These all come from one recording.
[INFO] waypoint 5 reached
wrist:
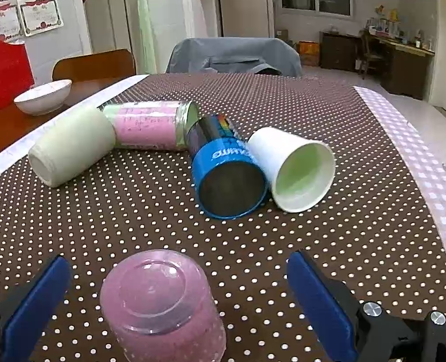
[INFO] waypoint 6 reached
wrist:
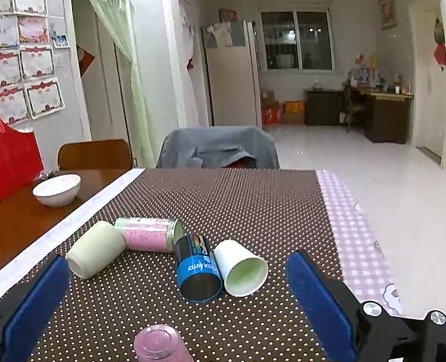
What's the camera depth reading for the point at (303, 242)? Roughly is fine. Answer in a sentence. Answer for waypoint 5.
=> The camera is separated from the point at (303, 242) by 9 in.
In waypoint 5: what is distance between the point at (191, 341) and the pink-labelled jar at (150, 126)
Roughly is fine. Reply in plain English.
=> Straight-line distance, the point at (191, 341) to the pink-labelled jar at (150, 126): 11 in.
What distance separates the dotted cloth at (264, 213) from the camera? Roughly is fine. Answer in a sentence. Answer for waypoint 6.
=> The distance from the camera to the dotted cloth at (264, 213) is 25 in.
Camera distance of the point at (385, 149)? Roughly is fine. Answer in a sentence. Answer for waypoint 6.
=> The point at (385, 149) lies at roughly 128 in from the camera.
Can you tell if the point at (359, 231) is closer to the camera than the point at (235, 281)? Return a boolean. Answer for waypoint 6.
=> False
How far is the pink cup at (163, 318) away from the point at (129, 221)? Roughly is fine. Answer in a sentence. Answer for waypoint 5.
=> The 3D distance between the pink cup at (163, 318) and the point at (129, 221) comes to 6 in.
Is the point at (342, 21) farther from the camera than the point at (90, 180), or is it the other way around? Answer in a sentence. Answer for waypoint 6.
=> As for the point at (342, 21) and the point at (90, 180), the farther away is the point at (342, 21).
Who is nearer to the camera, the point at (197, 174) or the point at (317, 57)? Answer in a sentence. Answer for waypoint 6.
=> Of the point at (197, 174) and the point at (317, 57), the one in front from the camera's view is the point at (197, 174).
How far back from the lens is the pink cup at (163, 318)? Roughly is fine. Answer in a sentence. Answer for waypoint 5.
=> The z-distance from the camera to the pink cup at (163, 318) is 4 in.
